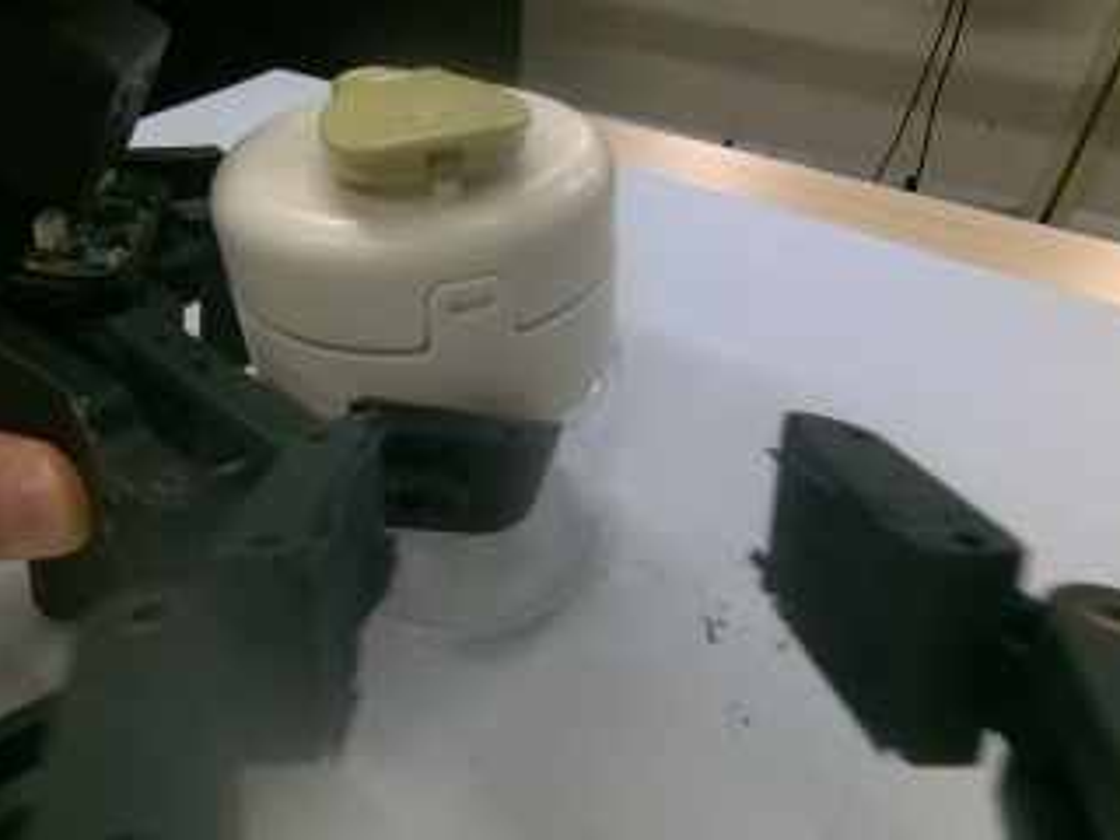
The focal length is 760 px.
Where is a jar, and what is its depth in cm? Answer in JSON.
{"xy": [418, 225], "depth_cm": 12.1}
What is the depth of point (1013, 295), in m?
0.304
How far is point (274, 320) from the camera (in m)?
0.133
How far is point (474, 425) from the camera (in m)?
0.129
